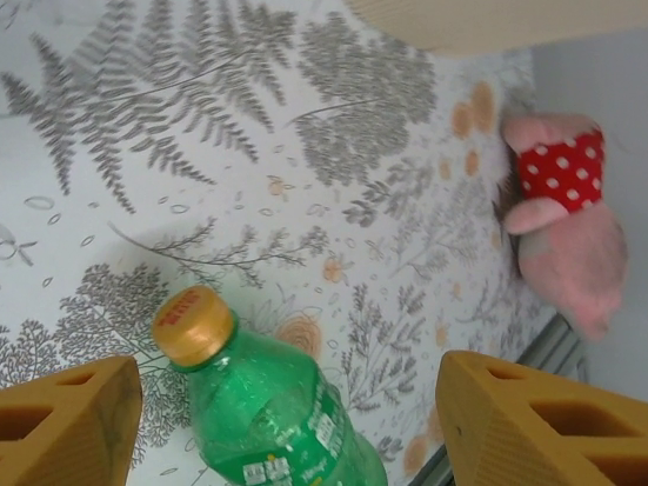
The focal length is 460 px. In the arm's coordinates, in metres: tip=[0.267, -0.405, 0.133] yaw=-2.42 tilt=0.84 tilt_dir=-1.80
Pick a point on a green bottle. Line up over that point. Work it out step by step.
Green bottle: at (273, 426)
Going straight down, the gripper lands at: (84, 295)
Error right in the image ≈ 0.054 m
Error up in the image ≈ -0.053 m
Image right, in the arm's axes = (cos(yaw), sin(yaw)) = (cos(-2.42), sin(-2.42)) = (-0.751, -0.661)
Image up, in the arm's axes = (-sin(yaw), cos(yaw)) = (0.661, -0.751)
Move = error right * image right + error up * image up = 0.054 * (-0.751, -0.661) + (-0.053) * (0.661, -0.751) = (-0.076, 0.004) m
Target = tip + move = (0.267, -0.405) + (-0.076, 0.004) = (0.191, -0.401) m
Distance to move = sqrt((-0.076)^2 + 0.004^2) = 0.076 m
Lined up before moving (within 0.02 m)? 0.076 >= 0.02, so no
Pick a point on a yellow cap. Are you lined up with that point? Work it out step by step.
Yellow cap: at (192, 327)
Going straight down, the gripper lands at: (84, 295)
Error right in the image ≈ 0.025 m
Error up in the image ≈ -0.010 m
Image right, in the arm's axes = (cos(yaw), sin(yaw)) = (cos(-2.42), sin(-2.42)) = (-0.751, -0.661)
Image up, in the arm's axes = (-sin(yaw), cos(yaw)) = (0.661, -0.751)
Move = error right * image right + error up * image up = 0.025 * (-0.751, -0.661) + (-0.010) * (0.661, -0.751) = (-0.025, -0.009) m
Target = tip + move = (0.267, -0.405) + (-0.025, -0.009) = (0.242, -0.414) m
Distance to move = sqrt((-0.025)^2 + (-0.009)^2) = 0.027 m
Lined up (within 0.02 m)? 0.027 >= 0.02, so no
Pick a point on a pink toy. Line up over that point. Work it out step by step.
Pink toy: at (573, 247)
Going straight down, the gripper lands at: (84, 295)
Error right in the image ≈ 0.392 m
Error up in the image ≈ -0.008 m (measured parallel to the ground, though from here the point appears above the landing spot)
Image right, in the arm's axes = (cos(yaw), sin(yaw)) = (cos(-2.42), sin(-2.42)) = (-0.751, -0.661)
Image up, in the arm's axes = (-sin(yaw), cos(yaw)) = (0.661, -0.751)
Move = error right * image right + error up * image up = 0.392 * (-0.751, -0.661) + (-0.008) * (0.661, -0.751) = (-0.300, -0.253) m
Target = tip + move = (0.267, -0.405) + (-0.300, -0.253) = (-0.033, -0.658) m
Distance to move = sqrt((-0.300)^2 + (-0.253)^2) = 0.392 m
Lined up before moving (within 0.02 m)? 0.392 >= 0.02, so no
